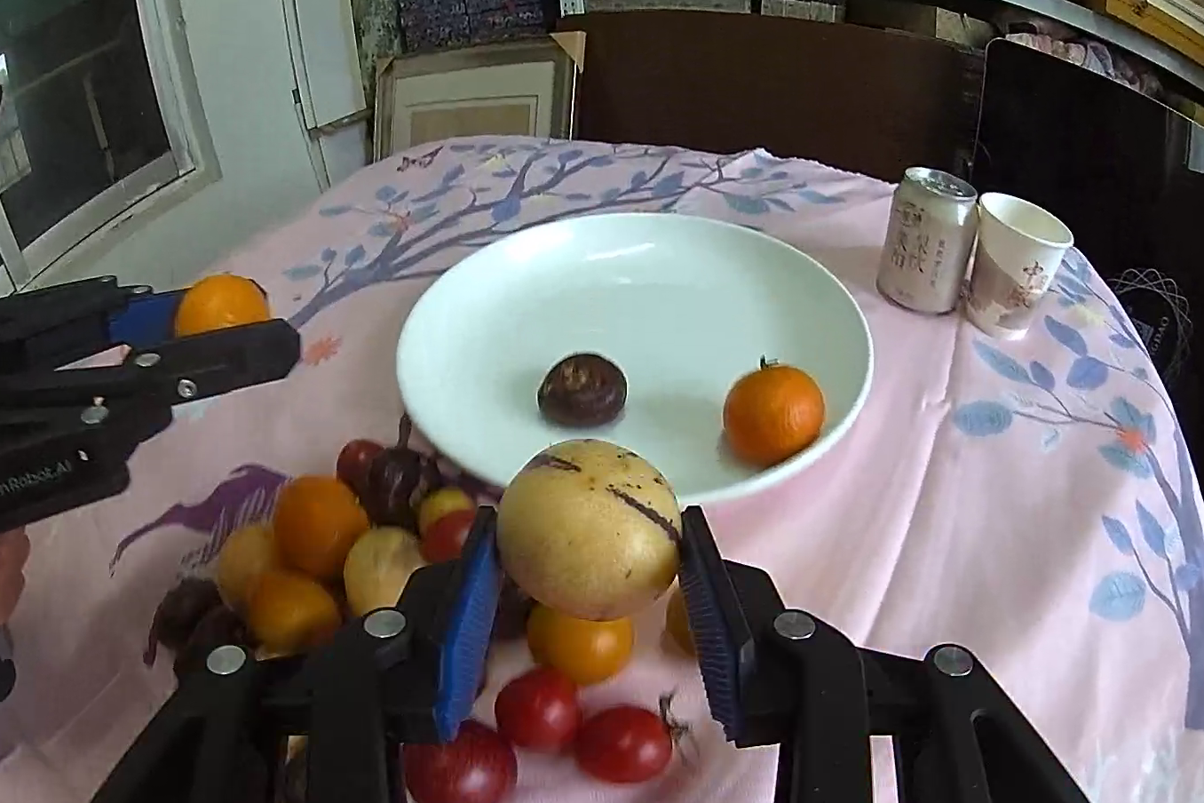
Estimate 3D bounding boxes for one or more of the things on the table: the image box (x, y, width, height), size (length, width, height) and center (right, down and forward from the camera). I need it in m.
1. red cherry tomato: [574, 705, 99, 78], [0.030, 0.024, 0.025], [0.007, 0.113, 0.153] m

